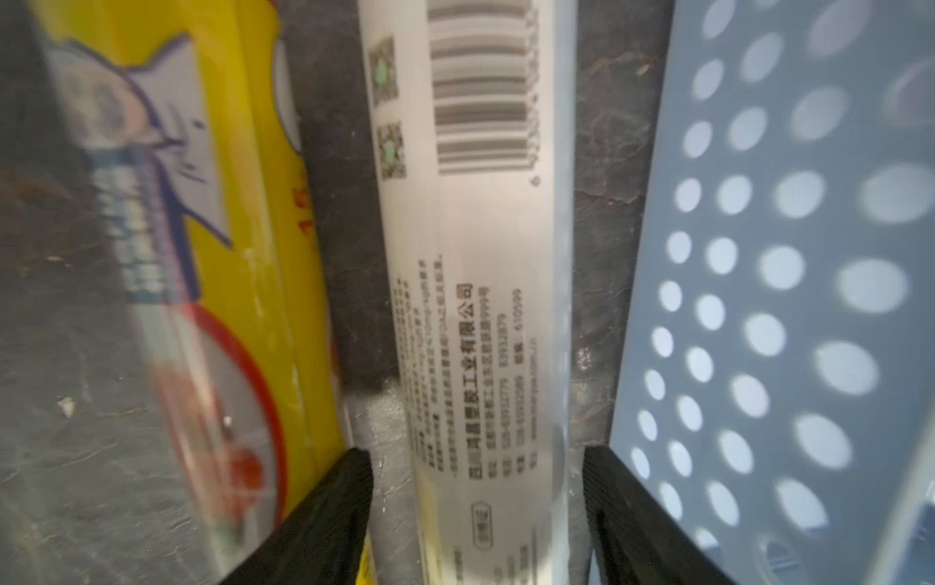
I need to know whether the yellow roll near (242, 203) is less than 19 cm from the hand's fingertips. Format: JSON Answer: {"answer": true}
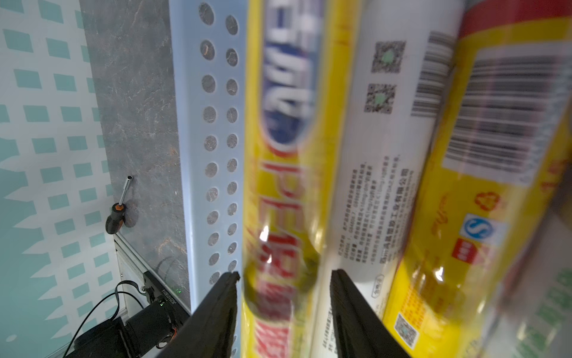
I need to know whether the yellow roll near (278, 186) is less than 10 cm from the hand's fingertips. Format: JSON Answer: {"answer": true}
